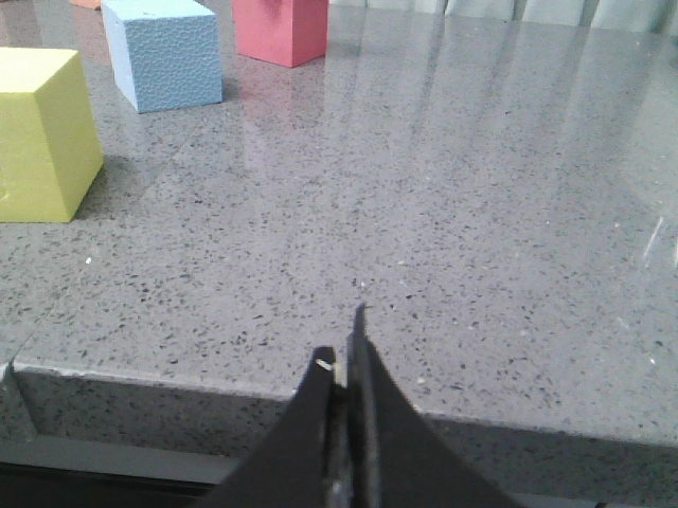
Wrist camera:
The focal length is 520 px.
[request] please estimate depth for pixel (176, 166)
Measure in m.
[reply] I'd estimate 0.295 m.
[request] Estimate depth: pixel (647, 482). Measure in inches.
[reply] Around 7.0 in.
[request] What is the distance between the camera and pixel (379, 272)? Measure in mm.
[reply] About 229 mm.
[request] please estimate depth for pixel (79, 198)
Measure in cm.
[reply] Estimated at 25.6 cm.
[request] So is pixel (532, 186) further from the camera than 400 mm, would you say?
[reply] No.
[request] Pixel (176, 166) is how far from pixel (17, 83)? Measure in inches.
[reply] Approximately 3.6 in.
